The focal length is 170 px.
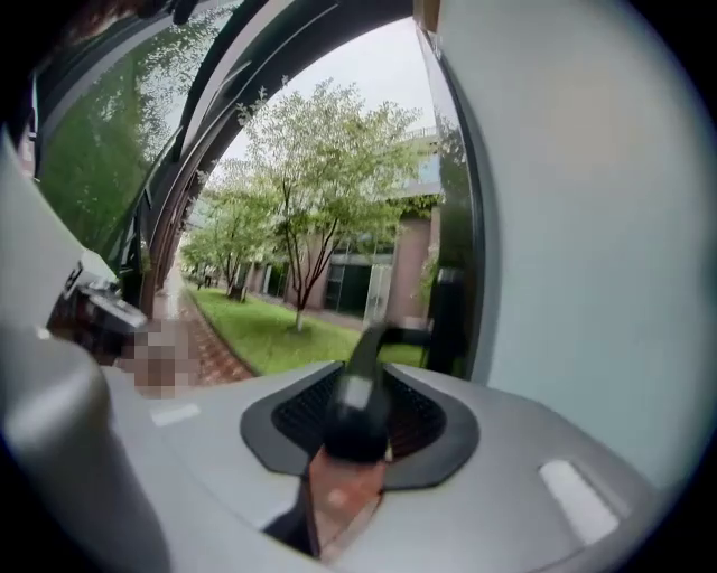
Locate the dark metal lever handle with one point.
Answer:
[361, 387]

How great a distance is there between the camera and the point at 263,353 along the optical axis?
95.72 inches

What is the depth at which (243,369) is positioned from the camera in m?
1.837

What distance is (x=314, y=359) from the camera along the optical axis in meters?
2.601

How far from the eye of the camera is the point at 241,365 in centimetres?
192.2

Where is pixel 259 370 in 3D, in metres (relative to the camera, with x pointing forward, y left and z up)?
(1.924, 1.328, -1.184)

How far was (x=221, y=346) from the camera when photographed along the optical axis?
2238mm

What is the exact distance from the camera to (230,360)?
1.933m

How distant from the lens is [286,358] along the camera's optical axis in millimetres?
2447

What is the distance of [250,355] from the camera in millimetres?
2249
